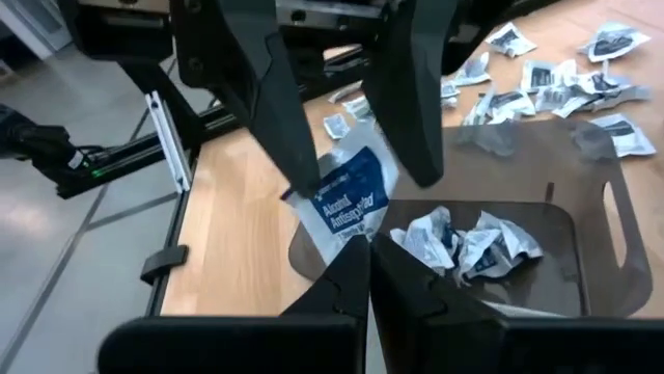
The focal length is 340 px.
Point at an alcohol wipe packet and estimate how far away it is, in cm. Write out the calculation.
Pixel: (342, 213)
Opposite edges: (308, 232), (392, 155)
Size in the image = √((392 − 308)² + (232 − 155)²) = 114 px
Actual size ≈ 3.8 cm
Distance from the camera = focal length × actual size / size in the image = 340 × 3.8 / 114 = 11.3 cm
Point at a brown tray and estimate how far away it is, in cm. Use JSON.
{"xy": [537, 186], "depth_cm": 29.0}
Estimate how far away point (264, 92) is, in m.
0.11
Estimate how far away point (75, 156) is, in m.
0.57
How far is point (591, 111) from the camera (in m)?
0.32
